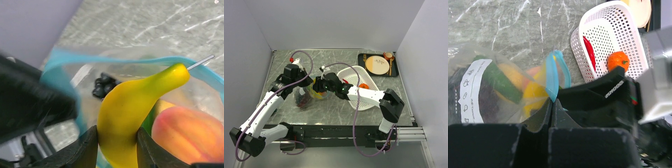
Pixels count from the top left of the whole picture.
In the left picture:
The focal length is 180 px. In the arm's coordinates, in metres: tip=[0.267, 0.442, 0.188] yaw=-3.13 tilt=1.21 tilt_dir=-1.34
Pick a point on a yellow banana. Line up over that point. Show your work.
Yellow banana: at (129, 107)
Going straight down, the gripper lands at: (116, 131)
Offset right in the picture ≈ 0.023 m
Offset up in the picture ≈ 0.012 m
Picture right, in the arm's axes = (cos(yaw), sin(yaw)) = (cos(-3.13), sin(-3.13)) = (-1.000, -0.012)
Picture up, in the arm's axes = (-sin(yaw), cos(yaw)) = (0.012, -1.000)
Move = offset right * picture right + offset up * picture up = 0.023 * (-1.000, -0.012) + 0.012 * (0.012, -1.000) = (-0.023, -0.012) m
Target = tip + move = (0.267, 0.442) + (-0.023, -0.012) = (0.244, 0.430) m
Length of the move = sqrt((-0.023)^2 + (-0.012)^2) = 0.026 m
Lined up to begin with (within 0.02 m)? 0.026 >= 0.02, so no
